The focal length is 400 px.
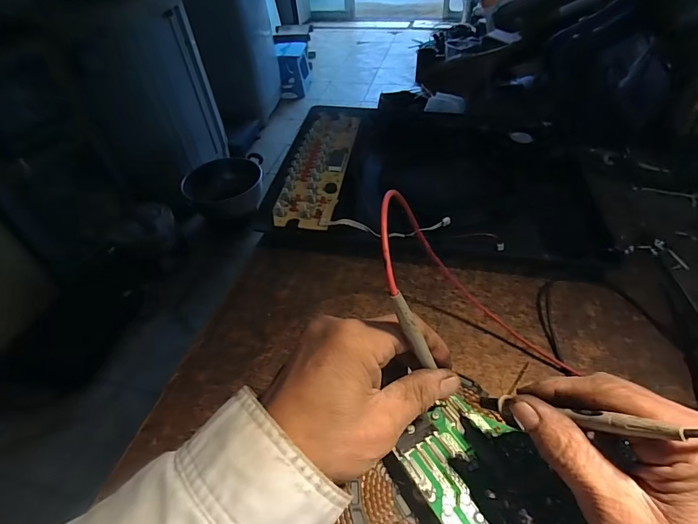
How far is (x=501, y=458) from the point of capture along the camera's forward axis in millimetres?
255

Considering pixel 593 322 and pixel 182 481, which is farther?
pixel 593 322

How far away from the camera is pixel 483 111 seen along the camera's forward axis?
1.834 meters

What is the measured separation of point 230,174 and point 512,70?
1300 mm

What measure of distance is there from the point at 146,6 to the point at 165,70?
20.7cm

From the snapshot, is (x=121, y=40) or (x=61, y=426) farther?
(x=121, y=40)

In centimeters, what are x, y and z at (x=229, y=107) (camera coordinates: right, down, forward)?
(-57.4, -74.3, 190.0)

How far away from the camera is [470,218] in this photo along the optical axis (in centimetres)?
46.0

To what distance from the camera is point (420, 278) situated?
40.5 cm

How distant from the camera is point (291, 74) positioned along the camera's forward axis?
8.336ft

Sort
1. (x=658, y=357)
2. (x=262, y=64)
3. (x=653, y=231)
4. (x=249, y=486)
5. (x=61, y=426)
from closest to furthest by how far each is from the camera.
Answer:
(x=249, y=486), (x=658, y=357), (x=653, y=231), (x=61, y=426), (x=262, y=64)

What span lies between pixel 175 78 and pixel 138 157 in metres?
0.354

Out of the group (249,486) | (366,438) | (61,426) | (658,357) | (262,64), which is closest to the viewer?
(249,486)

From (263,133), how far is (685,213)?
2.116 meters

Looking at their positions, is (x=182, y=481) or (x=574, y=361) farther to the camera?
(x=574, y=361)

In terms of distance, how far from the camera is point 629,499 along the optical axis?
6.83 inches

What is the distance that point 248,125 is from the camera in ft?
6.827

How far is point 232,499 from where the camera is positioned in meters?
0.180

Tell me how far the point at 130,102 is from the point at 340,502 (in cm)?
156.1

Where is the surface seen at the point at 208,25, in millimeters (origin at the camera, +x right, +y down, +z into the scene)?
(-600, -1006, 1685)

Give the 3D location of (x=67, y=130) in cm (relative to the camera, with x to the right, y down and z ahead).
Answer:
(-85.2, -39.8, 119.5)

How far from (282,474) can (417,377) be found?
0.092m

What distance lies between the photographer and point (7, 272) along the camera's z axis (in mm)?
1047
